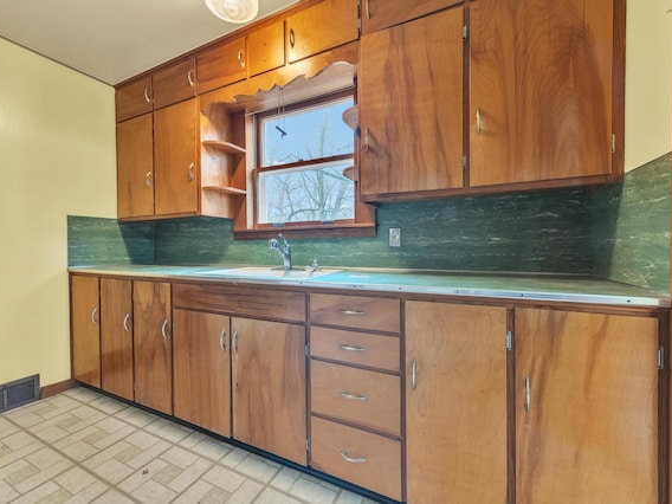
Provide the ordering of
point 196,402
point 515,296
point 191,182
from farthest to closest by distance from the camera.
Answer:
1. point 191,182
2. point 196,402
3. point 515,296

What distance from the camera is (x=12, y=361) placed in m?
2.01

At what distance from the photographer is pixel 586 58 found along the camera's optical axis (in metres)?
1.23

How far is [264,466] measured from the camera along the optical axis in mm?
1522

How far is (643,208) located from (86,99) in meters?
3.50

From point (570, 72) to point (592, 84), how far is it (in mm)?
90

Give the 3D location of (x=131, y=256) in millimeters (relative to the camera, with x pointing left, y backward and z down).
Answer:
(1889, -2756, 38)

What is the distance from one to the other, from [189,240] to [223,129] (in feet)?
3.36

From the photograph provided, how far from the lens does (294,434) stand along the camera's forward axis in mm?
1437

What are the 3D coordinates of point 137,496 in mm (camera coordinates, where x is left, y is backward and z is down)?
(878, -1320, 1079)

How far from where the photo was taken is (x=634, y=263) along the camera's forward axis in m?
1.13

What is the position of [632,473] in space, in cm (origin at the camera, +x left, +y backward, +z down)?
(-87, -95, 66)

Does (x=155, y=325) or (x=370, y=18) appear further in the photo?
(x=155, y=325)

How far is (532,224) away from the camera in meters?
1.60

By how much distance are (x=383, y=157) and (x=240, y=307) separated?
1054mm

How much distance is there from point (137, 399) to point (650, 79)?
9.53ft

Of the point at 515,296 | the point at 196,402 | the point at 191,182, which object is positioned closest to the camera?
the point at 515,296

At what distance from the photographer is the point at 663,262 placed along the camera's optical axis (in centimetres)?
97

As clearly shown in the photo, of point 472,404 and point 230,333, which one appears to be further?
point 230,333

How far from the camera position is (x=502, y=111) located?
135 cm

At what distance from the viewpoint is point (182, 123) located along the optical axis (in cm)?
221

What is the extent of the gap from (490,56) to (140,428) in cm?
271

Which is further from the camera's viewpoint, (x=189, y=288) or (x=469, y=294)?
(x=189, y=288)
